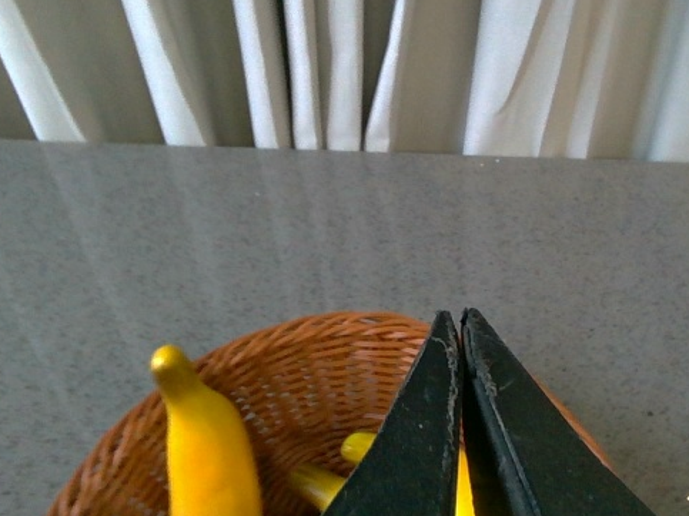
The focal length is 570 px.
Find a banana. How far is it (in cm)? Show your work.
Position in the image: (214, 488)
Edge pixels: (168, 444), (247, 436)
Apparent size = sqrt((247 - 168)^2 + (444 - 436)^2) = 79 px
Actual size ≈ 3.2 cm
Depth = focal length * actual size / apparent size = 570 * 3.2 / 79 = 23.1 cm
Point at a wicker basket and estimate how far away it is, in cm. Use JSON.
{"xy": [308, 381], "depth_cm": 30.2}
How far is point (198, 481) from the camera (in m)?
0.22
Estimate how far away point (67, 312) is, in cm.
39.9
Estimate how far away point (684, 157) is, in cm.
55.1
